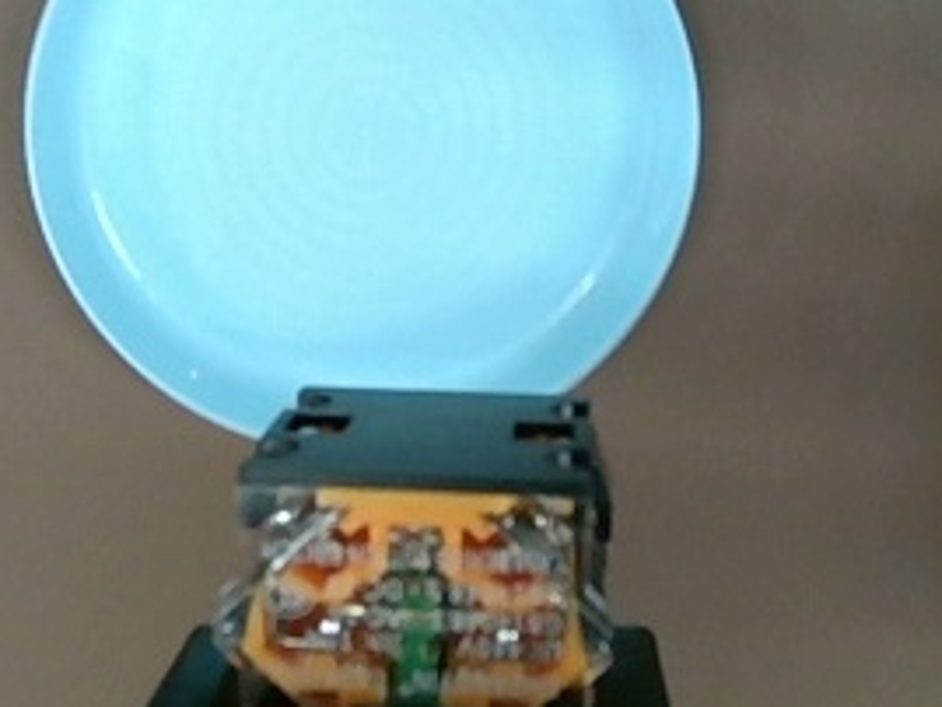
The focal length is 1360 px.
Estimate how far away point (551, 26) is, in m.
0.383
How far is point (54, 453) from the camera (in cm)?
41.3
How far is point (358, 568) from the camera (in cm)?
13.1
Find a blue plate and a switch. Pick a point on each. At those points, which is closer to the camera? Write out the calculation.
Blue plate: at (365, 117), depth ≈ 38.7 cm
Switch: at (418, 600), depth ≈ 13.0 cm
Comparison: 13.0 < 38.7
Answer: switch
